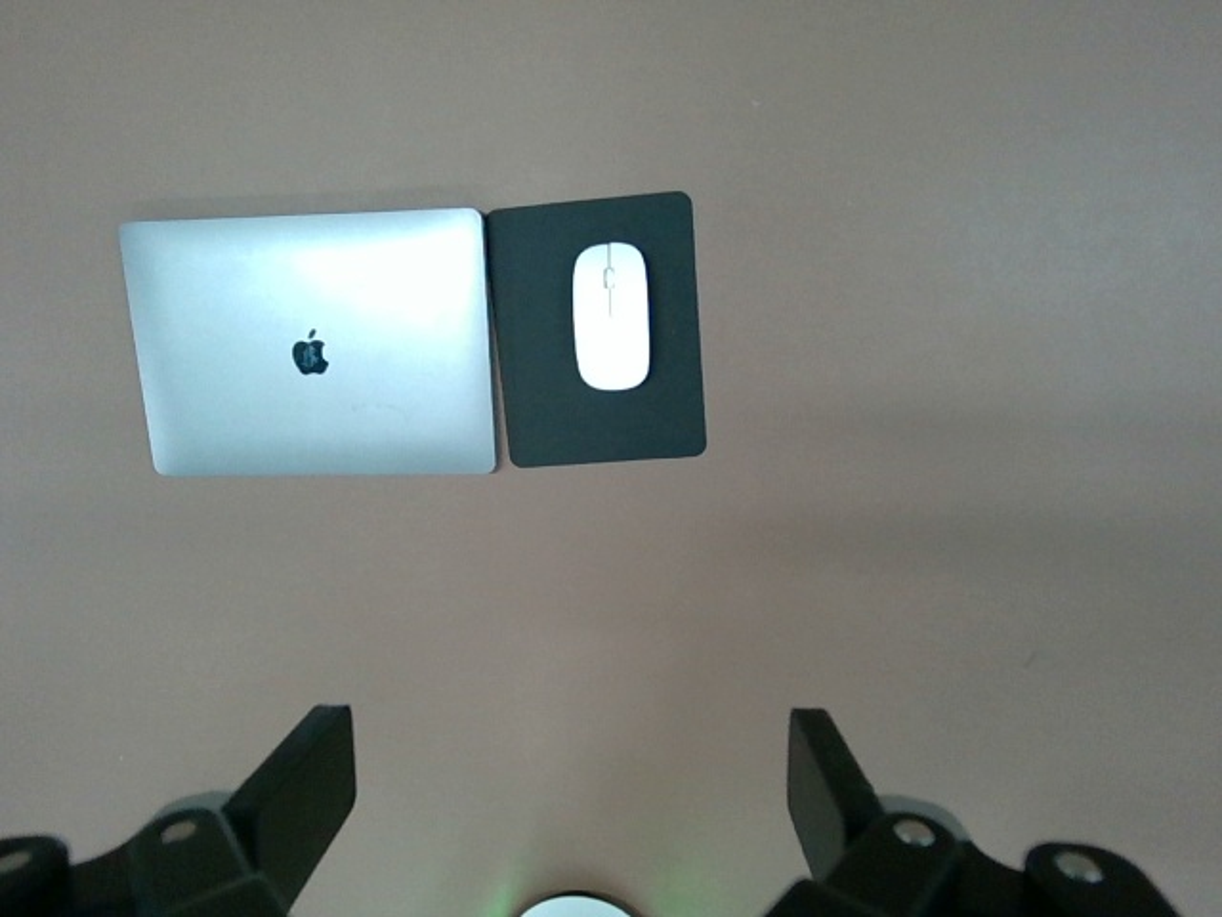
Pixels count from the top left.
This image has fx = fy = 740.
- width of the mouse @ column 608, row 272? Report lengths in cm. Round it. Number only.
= 6
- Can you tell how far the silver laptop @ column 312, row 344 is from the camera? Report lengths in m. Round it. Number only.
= 0.60
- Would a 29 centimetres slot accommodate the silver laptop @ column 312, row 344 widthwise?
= Yes.
